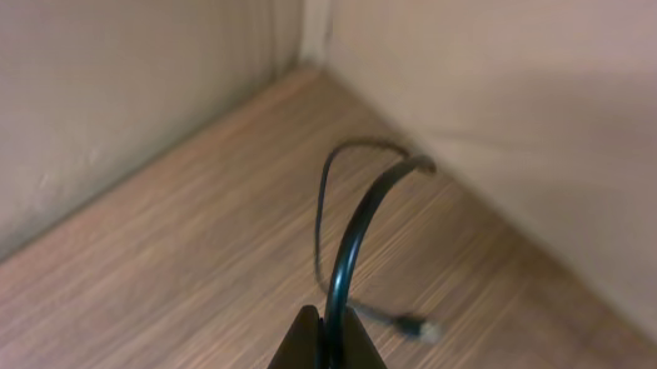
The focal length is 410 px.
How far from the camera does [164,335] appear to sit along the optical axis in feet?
0.94

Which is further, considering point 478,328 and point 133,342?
point 478,328

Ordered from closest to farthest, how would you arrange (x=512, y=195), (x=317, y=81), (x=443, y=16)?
(x=443, y=16), (x=512, y=195), (x=317, y=81)

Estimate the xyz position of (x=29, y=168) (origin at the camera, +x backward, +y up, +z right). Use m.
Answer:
(-0.278, 0.011, -0.207)

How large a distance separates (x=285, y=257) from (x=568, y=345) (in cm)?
22.2

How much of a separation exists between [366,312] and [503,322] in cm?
10.5

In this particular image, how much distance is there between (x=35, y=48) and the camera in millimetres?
228

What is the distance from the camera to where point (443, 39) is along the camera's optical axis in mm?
289

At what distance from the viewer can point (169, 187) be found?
0.34 metres

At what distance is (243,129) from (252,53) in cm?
7.0

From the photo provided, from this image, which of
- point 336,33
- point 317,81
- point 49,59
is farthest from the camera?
point 317,81

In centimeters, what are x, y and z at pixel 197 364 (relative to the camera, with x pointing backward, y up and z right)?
(-27.9, -12.3, -9.0)

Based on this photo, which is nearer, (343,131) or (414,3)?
(414,3)

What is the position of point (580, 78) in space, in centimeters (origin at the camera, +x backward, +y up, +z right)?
(-23.4, 6.2, 14.7)

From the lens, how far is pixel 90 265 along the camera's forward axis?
304mm

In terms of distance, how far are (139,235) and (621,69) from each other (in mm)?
338

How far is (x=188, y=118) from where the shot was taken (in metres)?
0.36

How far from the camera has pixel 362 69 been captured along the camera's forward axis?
37.6 cm

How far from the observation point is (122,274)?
0.30 meters

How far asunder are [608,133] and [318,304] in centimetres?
22.2

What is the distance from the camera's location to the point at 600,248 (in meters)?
0.29

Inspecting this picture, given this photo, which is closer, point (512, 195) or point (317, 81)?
point (512, 195)

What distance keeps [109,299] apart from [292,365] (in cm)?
28.0
